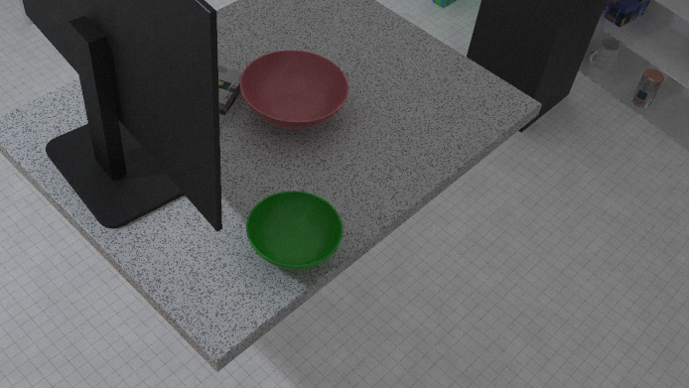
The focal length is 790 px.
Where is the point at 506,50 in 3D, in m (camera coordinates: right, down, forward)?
(0.492, -0.437, 2.399)

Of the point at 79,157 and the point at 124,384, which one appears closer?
the point at 79,157

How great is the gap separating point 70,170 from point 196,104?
1.386 feet

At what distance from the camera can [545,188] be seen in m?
2.387

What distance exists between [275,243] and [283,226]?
0.034m

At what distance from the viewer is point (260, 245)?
1.166m

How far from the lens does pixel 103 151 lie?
119.1 centimetres

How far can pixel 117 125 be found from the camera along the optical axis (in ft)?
3.791

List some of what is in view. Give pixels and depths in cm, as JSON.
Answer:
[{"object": "bowl", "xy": [294, 229], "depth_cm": 120.5}, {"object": "monitor", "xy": [126, 69], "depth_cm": 103.3}]

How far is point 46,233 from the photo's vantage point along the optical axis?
2.095 metres

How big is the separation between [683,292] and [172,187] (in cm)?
154.9

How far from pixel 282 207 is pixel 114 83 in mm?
308

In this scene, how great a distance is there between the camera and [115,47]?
1027 mm

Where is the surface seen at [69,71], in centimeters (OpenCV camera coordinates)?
(-88.5, -39.4, 252.2)

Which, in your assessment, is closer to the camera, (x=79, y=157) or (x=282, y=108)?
(x=79, y=157)

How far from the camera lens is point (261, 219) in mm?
1190

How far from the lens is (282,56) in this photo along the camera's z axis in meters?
1.402

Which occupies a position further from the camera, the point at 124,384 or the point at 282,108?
the point at 124,384
